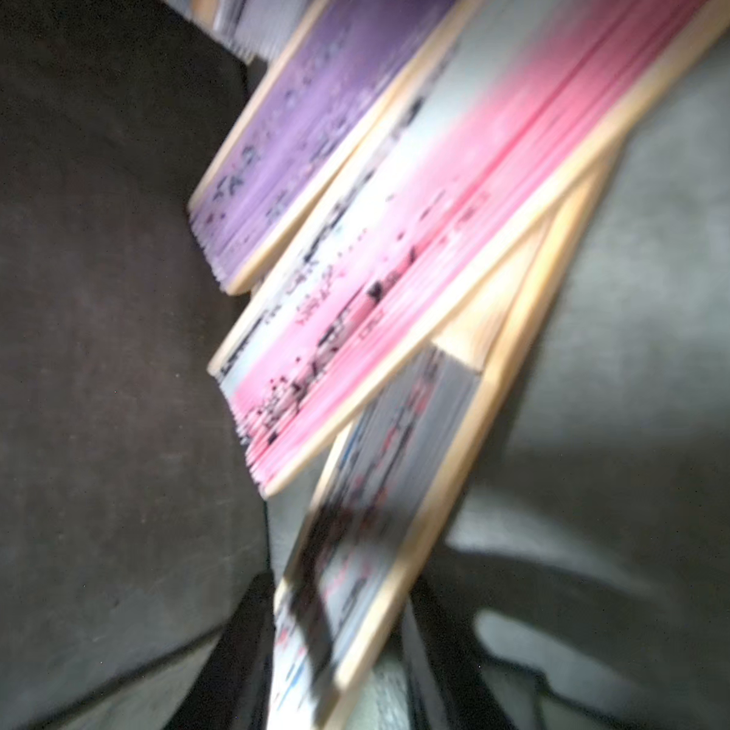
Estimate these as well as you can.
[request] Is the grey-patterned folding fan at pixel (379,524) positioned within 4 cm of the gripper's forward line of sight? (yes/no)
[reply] yes
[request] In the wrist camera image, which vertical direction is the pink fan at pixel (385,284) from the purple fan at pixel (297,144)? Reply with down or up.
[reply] down
